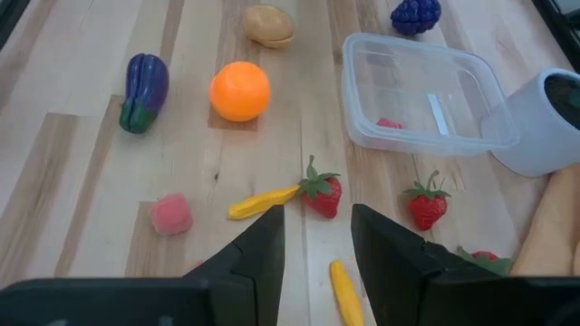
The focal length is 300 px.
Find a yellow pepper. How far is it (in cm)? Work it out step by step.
Position in the image: (256, 204)
Edge pixels: (229, 214), (298, 188)
Span in the image = √((298 - 229)² + (214 - 188)²) = 74 px
Actual span ≈ 6.0 cm
Distance from the camera = focal length · actual span / span in the image = 300 · 6.0 / 74 = 24.3 cm
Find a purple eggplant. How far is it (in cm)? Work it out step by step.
Position in the image: (148, 72)
Edge pixels: (139, 133), (151, 54)
Span in the image = √((151 - 139)² + (133 - 54)²) = 80 px
Actual span ≈ 7.0 cm
Distance from the camera = focal length · actual span / span in the image = 300 · 7.0 / 80 = 26.2 cm
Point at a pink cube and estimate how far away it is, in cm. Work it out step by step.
Position in the image: (172, 220)
Edge pixels: (166, 196), (175, 233)
Span in the image = √((175 - 166)² + (233 - 196)²) = 38 px
Actual span ≈ 2.8 cm
Distance from the camera = focal length · actual span / span in the image = 300 · 2.8 / 38 = 22.1 cm
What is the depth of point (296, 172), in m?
0.272
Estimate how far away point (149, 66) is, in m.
0.249
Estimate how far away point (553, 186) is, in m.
0.319
